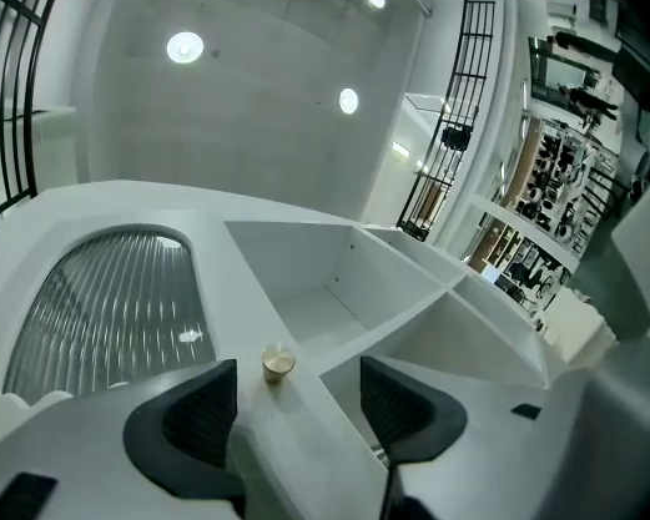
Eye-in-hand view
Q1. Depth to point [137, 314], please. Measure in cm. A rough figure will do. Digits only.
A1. 12

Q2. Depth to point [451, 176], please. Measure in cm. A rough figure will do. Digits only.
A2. 402

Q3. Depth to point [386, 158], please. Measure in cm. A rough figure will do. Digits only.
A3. 506

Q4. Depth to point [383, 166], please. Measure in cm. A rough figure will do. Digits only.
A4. 513

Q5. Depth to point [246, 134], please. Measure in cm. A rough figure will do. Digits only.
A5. 347

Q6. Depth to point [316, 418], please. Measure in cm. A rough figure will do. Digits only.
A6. 11

